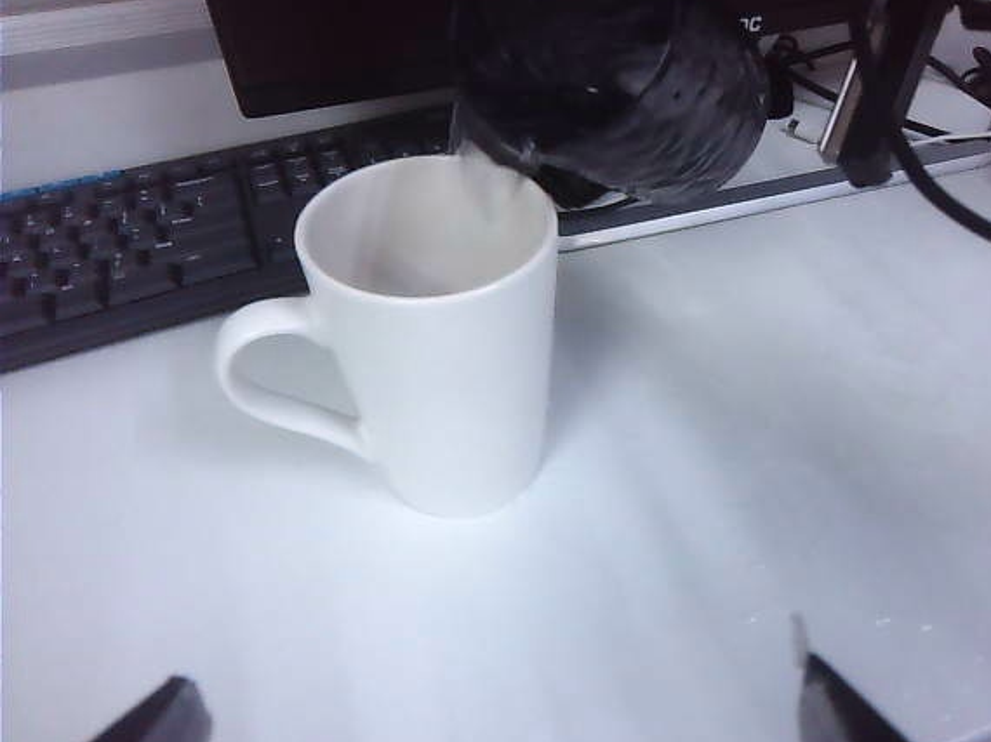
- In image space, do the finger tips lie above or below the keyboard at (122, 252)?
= below
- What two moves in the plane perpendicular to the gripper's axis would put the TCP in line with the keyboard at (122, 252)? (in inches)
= left by 8.8, then down by 2.5
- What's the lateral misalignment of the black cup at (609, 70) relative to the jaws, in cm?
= right by 1.8
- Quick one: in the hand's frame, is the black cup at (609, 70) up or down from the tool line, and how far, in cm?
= up by 4.6
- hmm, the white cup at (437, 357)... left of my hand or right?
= left
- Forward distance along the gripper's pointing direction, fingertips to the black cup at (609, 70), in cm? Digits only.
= 17.5
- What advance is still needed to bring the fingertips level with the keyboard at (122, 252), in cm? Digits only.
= 32.1
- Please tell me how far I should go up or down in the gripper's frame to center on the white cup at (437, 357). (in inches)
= down by 1.5
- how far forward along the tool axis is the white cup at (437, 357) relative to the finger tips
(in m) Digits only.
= 0.158
